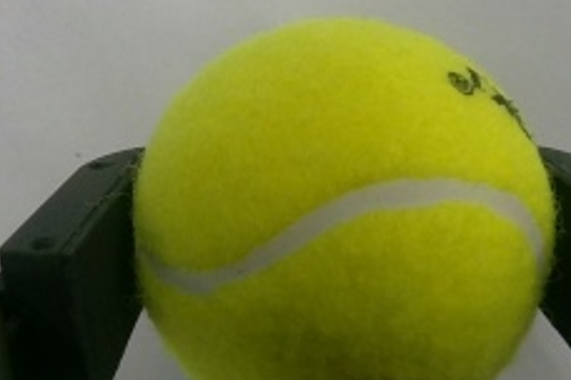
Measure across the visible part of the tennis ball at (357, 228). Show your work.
Physical span: about 6.0 cm
Endpoints: (136, 228), (552, 228)
Span in the image = 552 - 136 = 416 px
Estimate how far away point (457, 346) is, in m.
0.069
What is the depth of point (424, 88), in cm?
7.0
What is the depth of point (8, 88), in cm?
13.5
